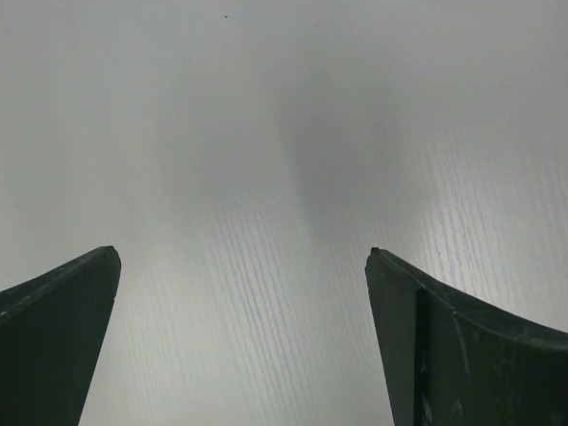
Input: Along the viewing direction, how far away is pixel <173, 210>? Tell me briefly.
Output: 27.7 cm.
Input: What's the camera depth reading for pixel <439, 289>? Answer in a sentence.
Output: It's 10.4 cm away.
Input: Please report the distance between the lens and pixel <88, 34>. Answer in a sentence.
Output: Pixel <88, 34> sits about 28.1 cm away.
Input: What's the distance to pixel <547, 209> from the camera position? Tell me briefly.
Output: 22.7 cm or so.
